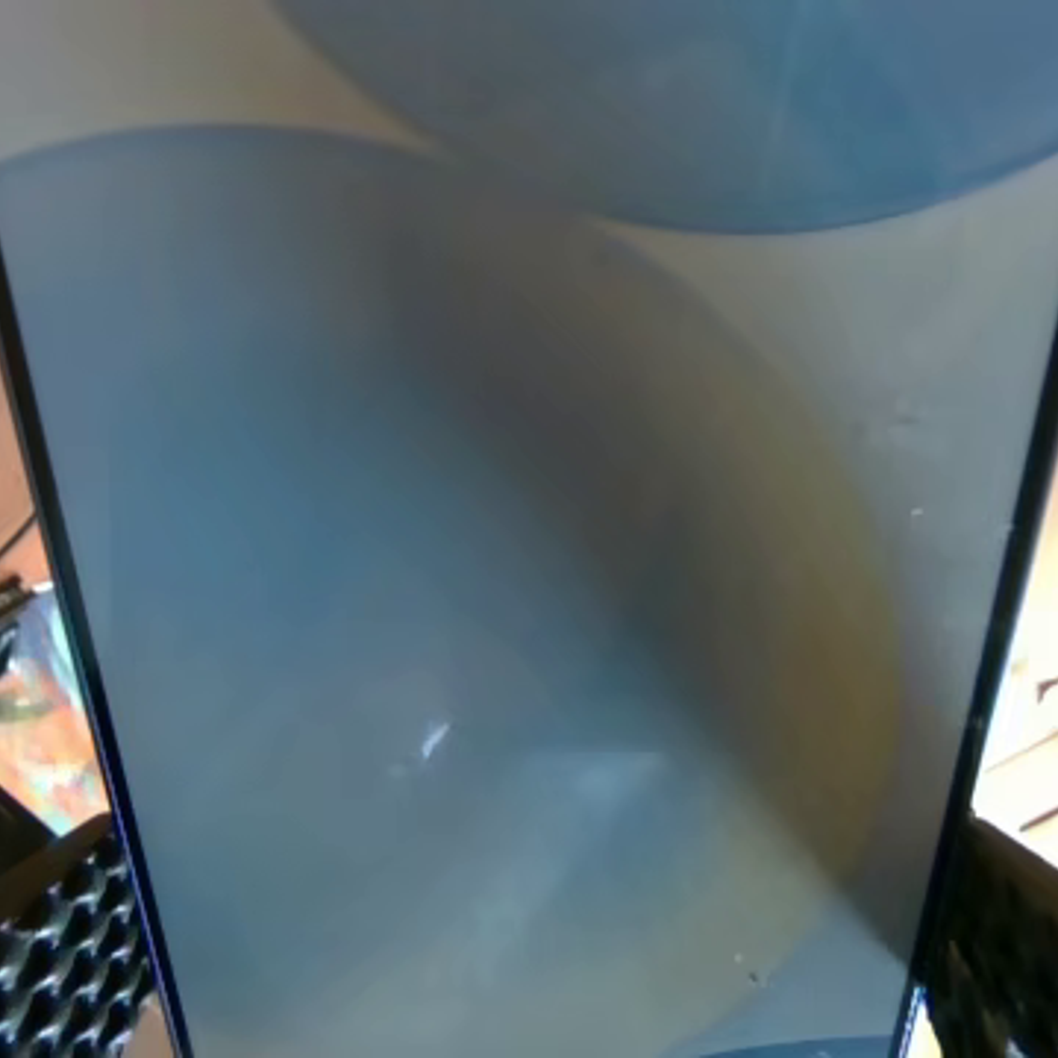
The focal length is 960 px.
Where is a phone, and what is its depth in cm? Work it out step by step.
Position in the image: (542, 307)
Edge pixels: (45, 528), (1035, 528)
Size in pixels = 1035 − 45 = 990 px
Actual size ≈ 7.6 cm
Distance from the camera = focal length × actual size ÷ size in pixels = 960 × 7.6 ÷ 990 = 7.4 cm
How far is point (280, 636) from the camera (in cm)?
7.8
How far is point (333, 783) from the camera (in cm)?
8.4
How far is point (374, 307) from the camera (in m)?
0.067
